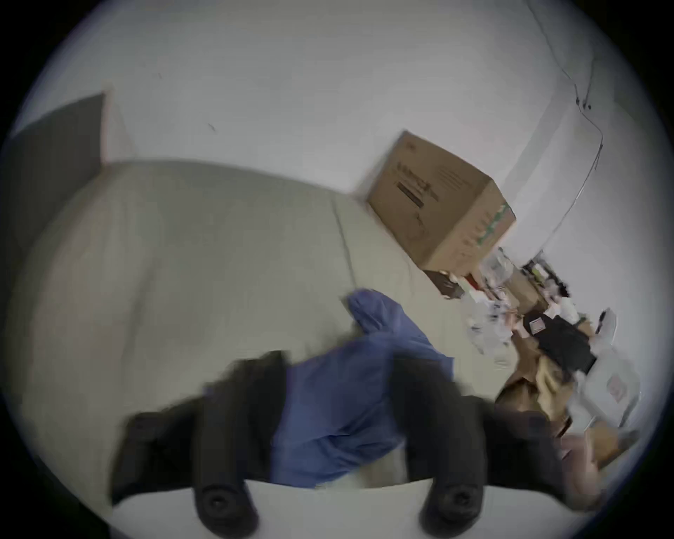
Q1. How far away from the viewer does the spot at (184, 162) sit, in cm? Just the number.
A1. 65.3

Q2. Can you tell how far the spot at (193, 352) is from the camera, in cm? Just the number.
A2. 25.7

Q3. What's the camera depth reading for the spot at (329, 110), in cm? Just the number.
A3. 74.5

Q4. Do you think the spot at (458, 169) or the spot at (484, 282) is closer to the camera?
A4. spot at (458, 169)

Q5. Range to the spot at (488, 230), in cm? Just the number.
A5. 78.7

